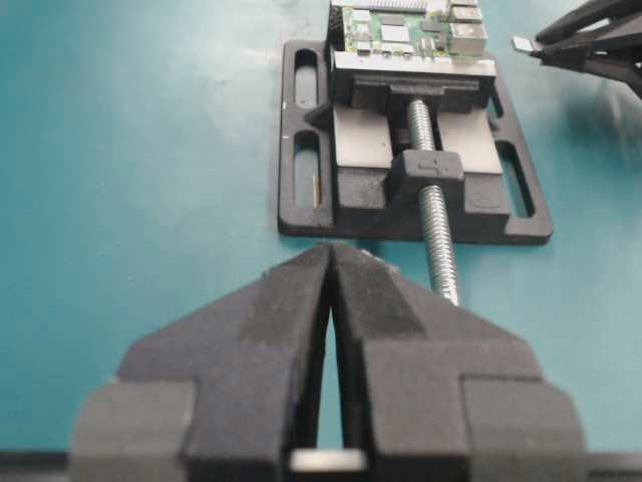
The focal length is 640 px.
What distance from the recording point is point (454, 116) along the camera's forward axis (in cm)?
41.3

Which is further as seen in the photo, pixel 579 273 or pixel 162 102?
pixel 162 102

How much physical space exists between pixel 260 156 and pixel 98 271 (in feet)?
0.427

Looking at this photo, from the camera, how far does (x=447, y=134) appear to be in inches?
15.80

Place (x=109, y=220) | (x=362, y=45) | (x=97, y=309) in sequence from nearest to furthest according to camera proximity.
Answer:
(x=97, y=309) < (x=109, y=220) < (x=362, y=45)

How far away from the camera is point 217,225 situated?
37.4 cm

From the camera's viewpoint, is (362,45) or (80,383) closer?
(80,383)

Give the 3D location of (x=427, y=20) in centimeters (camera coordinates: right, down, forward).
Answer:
(8.1, -14.8, 43.7)

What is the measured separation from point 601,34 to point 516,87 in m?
0.090

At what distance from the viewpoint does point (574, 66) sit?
1.398 ft

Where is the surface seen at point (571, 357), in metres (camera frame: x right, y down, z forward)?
(0.137, 0.063, 0.334)

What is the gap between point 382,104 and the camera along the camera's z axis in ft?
1.341

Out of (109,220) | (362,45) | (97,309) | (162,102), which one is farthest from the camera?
(162,102)

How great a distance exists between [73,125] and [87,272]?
12.7 centimetres

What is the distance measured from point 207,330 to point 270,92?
39.1 cm

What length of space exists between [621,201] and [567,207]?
4.0 cm

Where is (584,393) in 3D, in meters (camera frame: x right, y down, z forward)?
(0.139, 0.079, 0.321)

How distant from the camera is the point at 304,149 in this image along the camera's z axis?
0.428 m

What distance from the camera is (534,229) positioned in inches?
14.94

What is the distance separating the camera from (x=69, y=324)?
32.3 cm

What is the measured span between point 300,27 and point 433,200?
0.254 m

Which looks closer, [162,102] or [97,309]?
[97,309]

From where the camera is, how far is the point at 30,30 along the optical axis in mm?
491
